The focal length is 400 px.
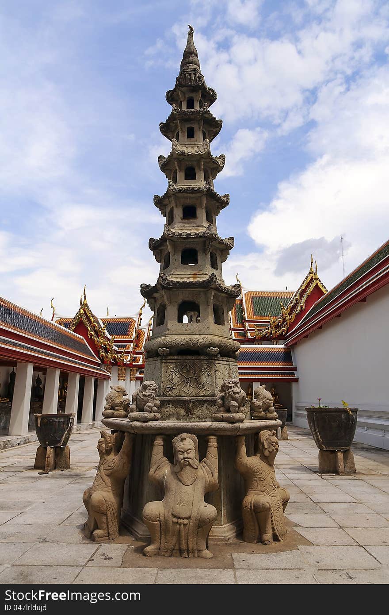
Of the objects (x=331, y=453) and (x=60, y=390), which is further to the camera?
(x=60, y=390)

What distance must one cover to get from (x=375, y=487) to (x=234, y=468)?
436 centimetres

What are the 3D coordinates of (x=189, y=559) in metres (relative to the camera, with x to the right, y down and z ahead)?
(-0.05, 2.76, 4.42)

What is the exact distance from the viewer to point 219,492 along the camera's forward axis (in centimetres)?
528

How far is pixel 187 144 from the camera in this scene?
8.59m

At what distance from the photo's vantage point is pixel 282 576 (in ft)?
13.0

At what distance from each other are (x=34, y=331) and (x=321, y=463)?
13153mm

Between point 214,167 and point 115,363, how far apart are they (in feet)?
67.1

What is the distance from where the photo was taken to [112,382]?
28.1 m

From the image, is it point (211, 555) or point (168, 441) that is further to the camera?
point (168, 441)

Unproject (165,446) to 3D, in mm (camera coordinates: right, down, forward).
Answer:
(-391, 1845, 5371)

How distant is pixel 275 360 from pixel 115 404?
68.8 ft

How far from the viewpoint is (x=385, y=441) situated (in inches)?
540

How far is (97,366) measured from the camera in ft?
83.6

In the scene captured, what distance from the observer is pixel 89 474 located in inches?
378

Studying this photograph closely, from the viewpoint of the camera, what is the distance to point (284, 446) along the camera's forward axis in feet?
48.6

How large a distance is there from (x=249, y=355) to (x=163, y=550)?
21973mm

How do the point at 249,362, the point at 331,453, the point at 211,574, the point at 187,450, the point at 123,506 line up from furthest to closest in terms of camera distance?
the point at 249,362 > the point at 331,453 > the point at 123,506 > the point at 187,450 > the point at 211,574

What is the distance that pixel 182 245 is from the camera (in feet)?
25.2

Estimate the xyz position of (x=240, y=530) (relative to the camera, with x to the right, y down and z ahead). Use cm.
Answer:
(61, 296, 536)

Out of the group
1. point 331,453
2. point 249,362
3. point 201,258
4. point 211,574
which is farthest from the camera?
point 249,362

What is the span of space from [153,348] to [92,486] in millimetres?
2259

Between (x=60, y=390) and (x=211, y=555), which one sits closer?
(x=211, y=555)
